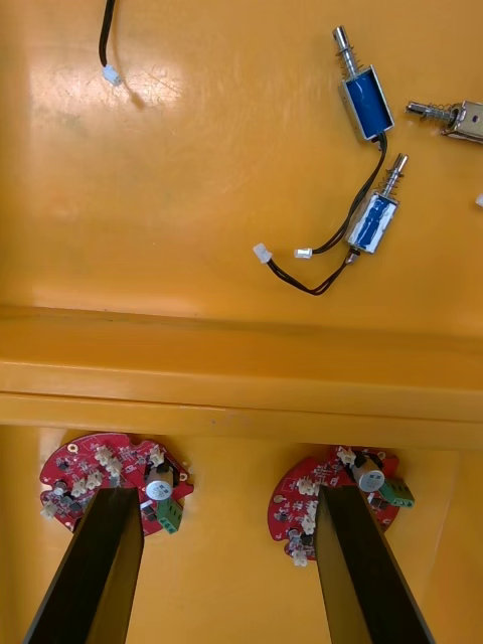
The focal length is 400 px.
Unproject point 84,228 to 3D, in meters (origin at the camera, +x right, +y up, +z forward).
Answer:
(-0.081, 0.046, 0.216)

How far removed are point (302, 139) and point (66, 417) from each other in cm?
17.7

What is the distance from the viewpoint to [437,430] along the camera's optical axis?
0.175 meters

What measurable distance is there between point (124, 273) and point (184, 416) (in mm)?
92

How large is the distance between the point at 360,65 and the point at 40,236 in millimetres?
189

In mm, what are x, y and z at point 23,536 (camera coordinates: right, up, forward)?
(-144, -156, 271)

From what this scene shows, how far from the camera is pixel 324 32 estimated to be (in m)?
0.190

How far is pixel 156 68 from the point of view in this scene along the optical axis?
194 mm

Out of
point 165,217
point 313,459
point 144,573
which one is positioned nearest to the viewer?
point 165,217

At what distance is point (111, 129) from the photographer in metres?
0.202

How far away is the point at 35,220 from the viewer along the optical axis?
0.214 meters

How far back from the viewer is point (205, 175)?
0.208 m

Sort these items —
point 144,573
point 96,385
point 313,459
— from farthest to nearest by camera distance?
point 144,573
point 313,459
point 96,385

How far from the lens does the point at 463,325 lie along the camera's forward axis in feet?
0.754

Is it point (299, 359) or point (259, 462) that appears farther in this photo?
point (259, 462)

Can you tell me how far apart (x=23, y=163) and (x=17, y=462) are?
7.28 inches

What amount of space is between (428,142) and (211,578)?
1.019 ft

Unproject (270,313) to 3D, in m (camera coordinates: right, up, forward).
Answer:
(0.022, -0.001, 0.228)

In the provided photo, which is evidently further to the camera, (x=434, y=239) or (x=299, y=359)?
(x=434, y=239)

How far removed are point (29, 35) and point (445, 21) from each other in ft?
0.660

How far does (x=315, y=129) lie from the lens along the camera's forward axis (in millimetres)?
202

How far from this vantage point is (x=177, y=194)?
210mm

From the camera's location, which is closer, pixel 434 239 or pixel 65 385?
pixel 65 385
